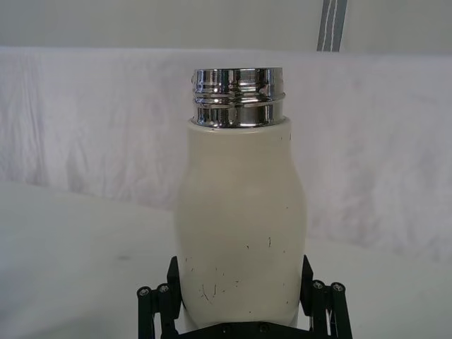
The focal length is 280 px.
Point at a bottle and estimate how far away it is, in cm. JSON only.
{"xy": [241, 213], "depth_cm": 11.4}
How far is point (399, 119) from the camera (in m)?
0.453
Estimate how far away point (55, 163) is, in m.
0.683
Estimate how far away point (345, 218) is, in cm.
51.9
